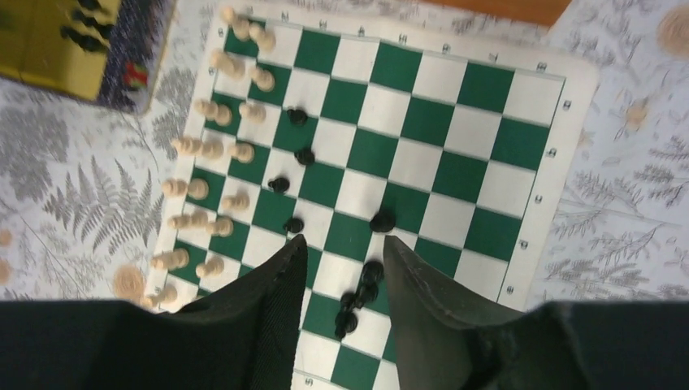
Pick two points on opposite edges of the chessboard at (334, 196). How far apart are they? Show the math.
Actual span ≈ 33.3 cm
Edge pixels: (179, 158), (542, 249)
Apparent span = √((542 - 179)² + (249 - 158)²) = 374 px
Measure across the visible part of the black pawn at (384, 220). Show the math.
Actual span ≈ 2.2 cm
Edge pixels: (373, 232), (392, 213)
Apparent span = √((392 - 373)² + (232 - 213)²) = 27 px
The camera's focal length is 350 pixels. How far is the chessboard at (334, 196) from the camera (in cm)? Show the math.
Distance = focal length · actual span / apparent span = 350 · 33.3 / 374 = 31.2 cm
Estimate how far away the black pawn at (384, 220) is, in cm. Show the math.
Distance = focal length · actual span / apparent span = 350 · 2.2 / 27 = 28.5 cm
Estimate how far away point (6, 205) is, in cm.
39.4
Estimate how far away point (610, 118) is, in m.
0.262
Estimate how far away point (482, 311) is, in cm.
6.9
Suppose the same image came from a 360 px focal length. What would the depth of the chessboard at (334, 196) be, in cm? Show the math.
Distance = focal length · actual span / apparent span = 360 · 33.3 / 374 = 32.1 cm
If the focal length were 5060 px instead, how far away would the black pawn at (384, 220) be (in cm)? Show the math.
Distance = focal length · actual span / apparent span = 5060 · 2.2 / 27 = 412.3 cm
